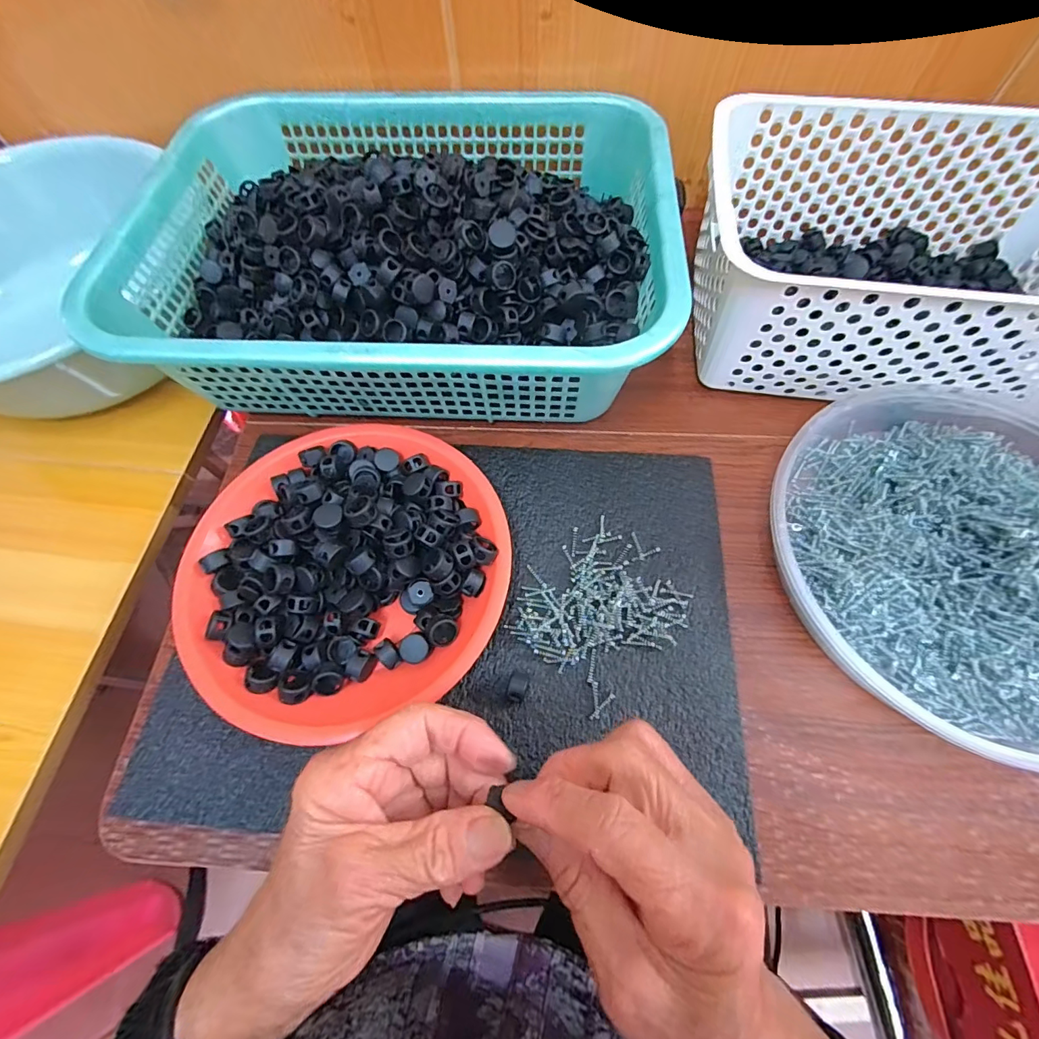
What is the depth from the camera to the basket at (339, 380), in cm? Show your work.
Opposite edges: (67, 289), (690, 289)
True size across the view ≈ 48.6 cm
Apparent size = 690 − 67 = 623 px
Focal length ≈ 460 px
Distance from the camera = focal length × true size / apparent size = 460 × 48.6 / 623 = 35.9 cm
